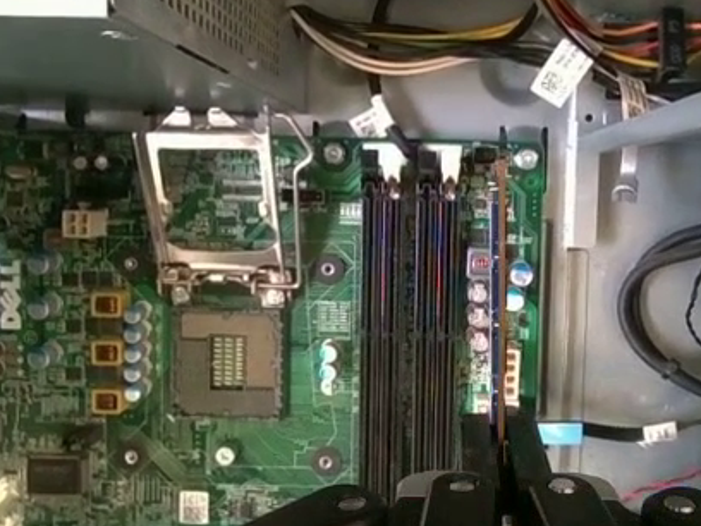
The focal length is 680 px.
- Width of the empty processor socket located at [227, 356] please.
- 1.6 inches
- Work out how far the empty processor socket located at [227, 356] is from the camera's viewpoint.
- 10.1 inches
